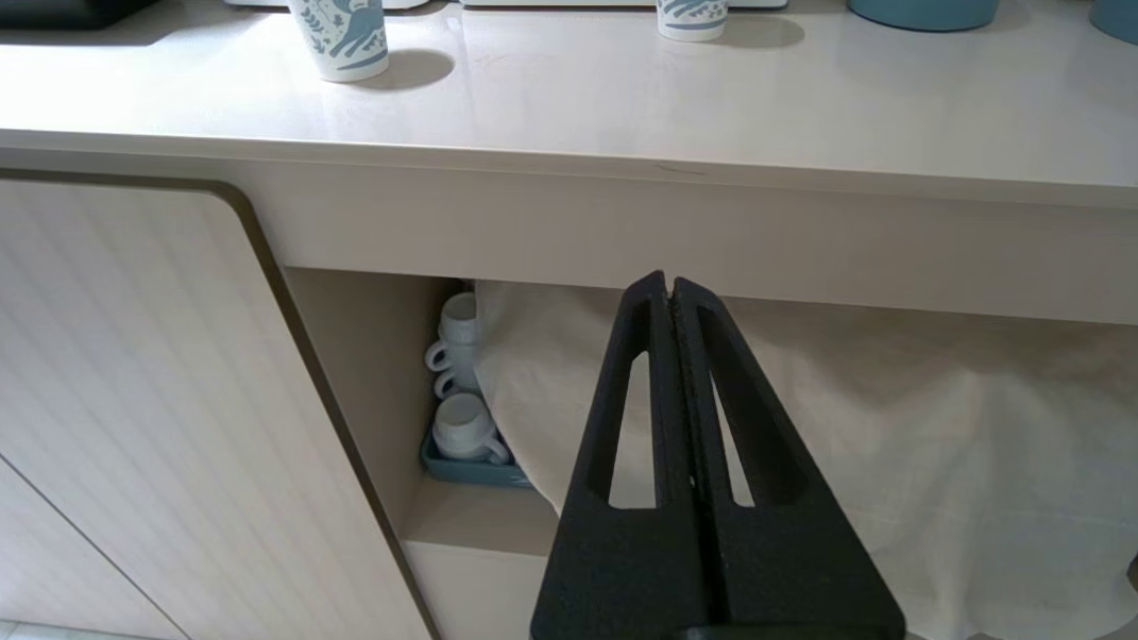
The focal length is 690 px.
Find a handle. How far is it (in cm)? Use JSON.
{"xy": [436, 358], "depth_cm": 81.0}
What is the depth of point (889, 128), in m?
0.425
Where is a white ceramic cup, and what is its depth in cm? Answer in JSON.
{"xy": [333, 36], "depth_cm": 46.2}
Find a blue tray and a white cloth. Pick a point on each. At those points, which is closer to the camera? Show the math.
Blue tray: at (464, 472), depth ≈ 80.7 cm
White cloth: at (979, 422), depth ≈ 65.2 cm
Depths: 65.2 < 80.7
Closer to the camera: white cloth
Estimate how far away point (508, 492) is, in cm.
80.6
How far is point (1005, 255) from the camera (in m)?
0.417
